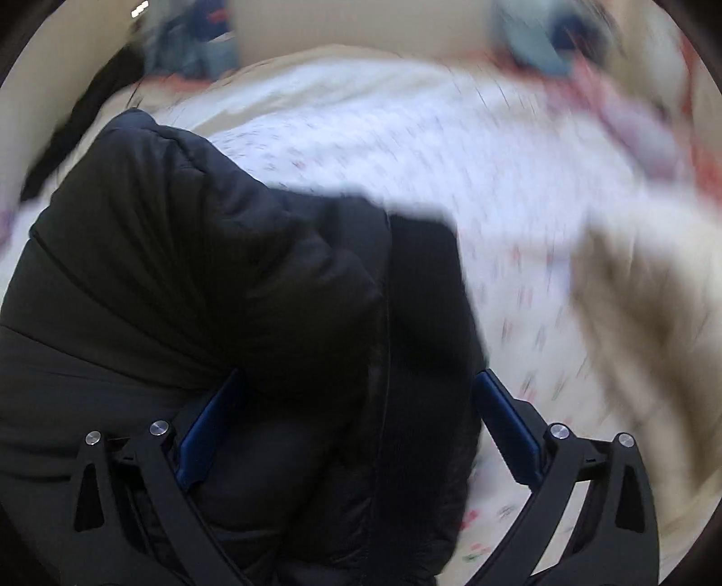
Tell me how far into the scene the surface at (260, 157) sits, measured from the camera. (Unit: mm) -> 392 millimeters.
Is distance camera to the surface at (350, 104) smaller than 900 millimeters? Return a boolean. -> True
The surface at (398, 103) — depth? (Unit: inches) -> 18.5 inches.
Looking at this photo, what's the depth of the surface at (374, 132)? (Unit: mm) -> 386 millimeters.
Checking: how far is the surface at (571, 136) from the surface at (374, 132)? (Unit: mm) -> 415 millimeters.
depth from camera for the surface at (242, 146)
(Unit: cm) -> 42.7 centimeters.
